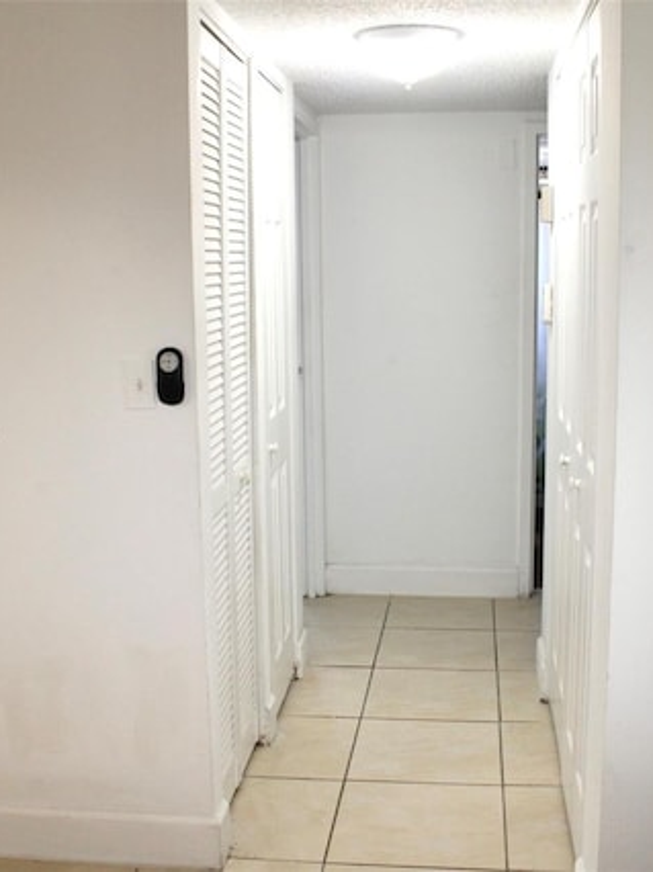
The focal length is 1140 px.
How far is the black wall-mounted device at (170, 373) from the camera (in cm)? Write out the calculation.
Opposite edges: (169, 346), (171, 406)
True size ≈ 13.3 cm
Apparent size = √((171 - 169)² + (406 - 346)²) = 60 px
Distance = focal length · true size / apparent size = 1140 · 13.3 / 60 = 252.7 cm
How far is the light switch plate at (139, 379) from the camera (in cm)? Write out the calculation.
Opposite edges: (139, 357), (139, 409)
True size ≈ 11.6 cm
Apparent size = 409 - 357 = 52 px
Distance = focal length · true size / apparent size = 1140 · 11.6 / 52 = 254.3 cm
